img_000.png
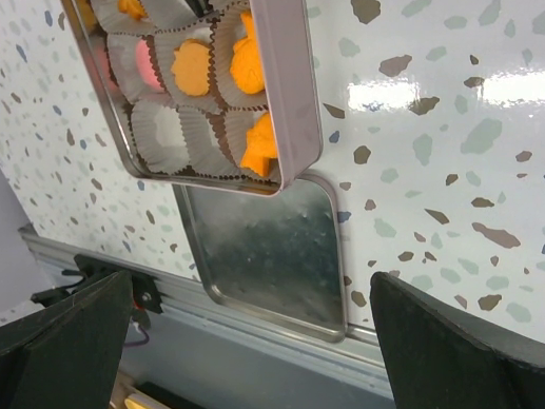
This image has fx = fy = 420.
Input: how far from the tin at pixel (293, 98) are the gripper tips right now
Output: approximately 169 mm
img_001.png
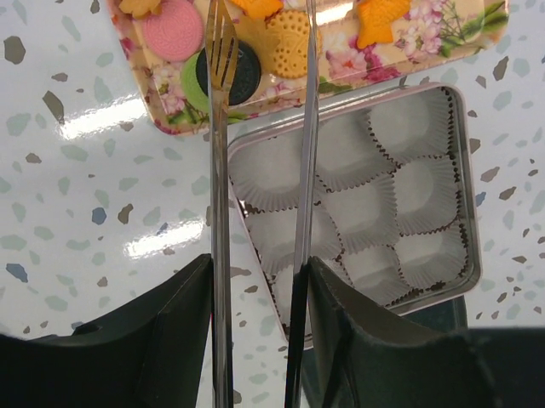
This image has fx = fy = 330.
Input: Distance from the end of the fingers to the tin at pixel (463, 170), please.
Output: approximately 202 mm
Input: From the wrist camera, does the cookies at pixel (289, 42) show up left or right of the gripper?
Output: right
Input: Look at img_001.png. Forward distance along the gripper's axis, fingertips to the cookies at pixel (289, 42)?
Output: approximately 177 mm
